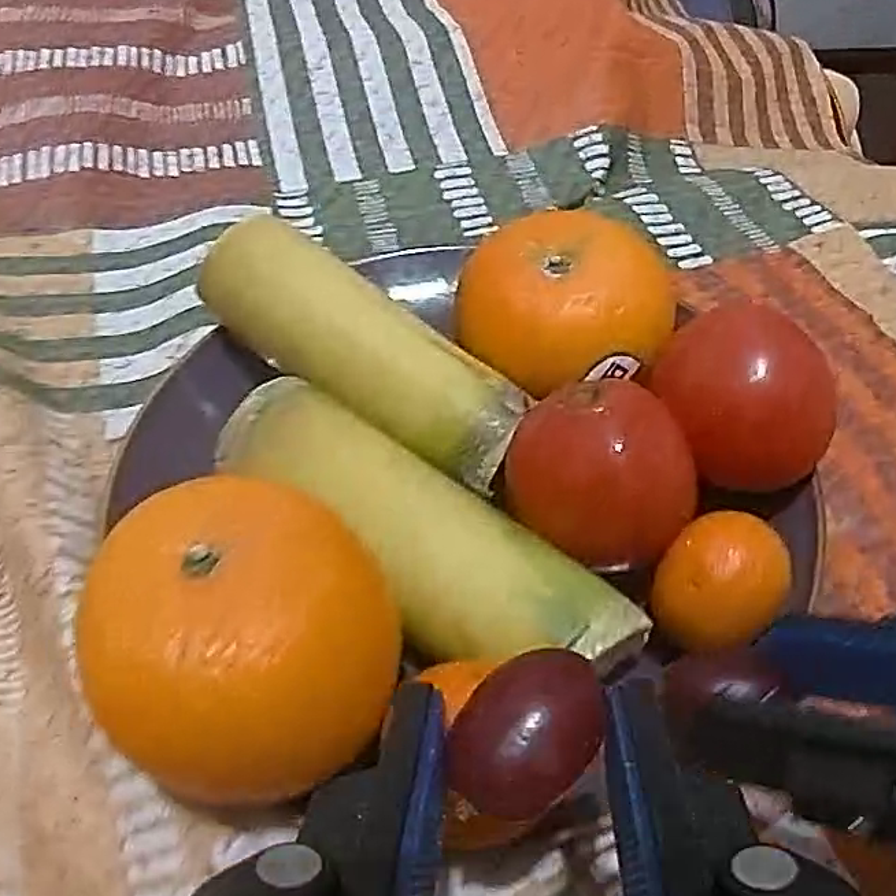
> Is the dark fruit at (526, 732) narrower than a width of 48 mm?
Yes
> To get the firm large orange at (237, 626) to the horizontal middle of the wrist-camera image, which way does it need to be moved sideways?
Right
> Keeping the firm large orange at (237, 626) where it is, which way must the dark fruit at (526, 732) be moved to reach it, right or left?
Left
